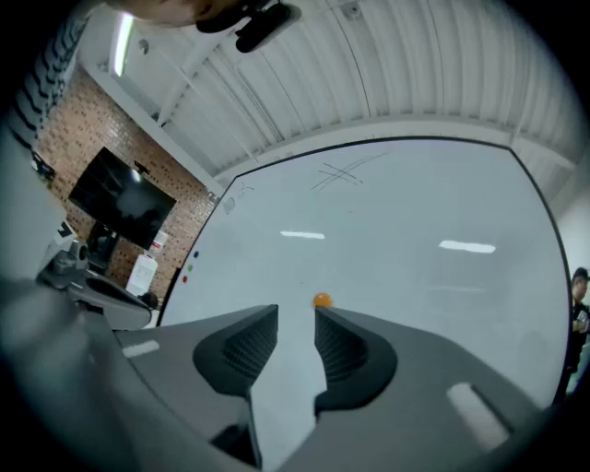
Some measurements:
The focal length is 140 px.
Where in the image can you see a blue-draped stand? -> I don't see any blue-draped stand in this image.
